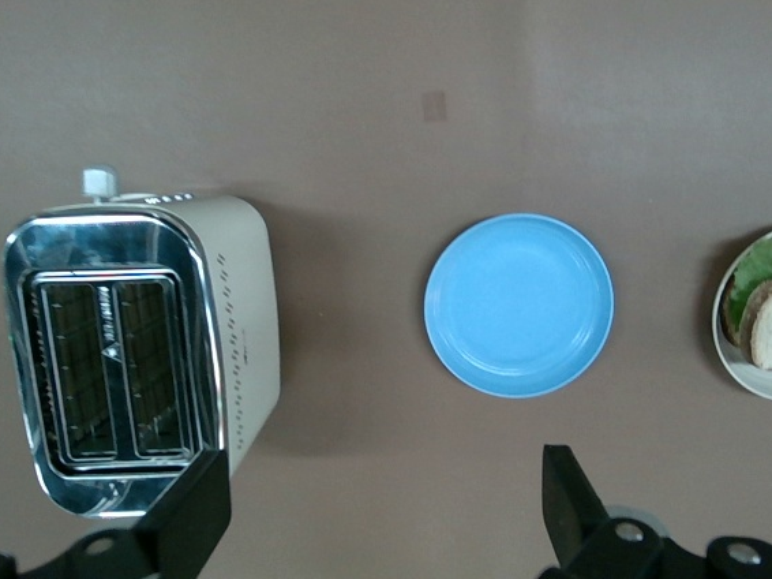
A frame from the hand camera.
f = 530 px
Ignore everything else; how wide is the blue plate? It measures about 7.8in.
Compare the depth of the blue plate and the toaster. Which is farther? The more distant is the blue plate.
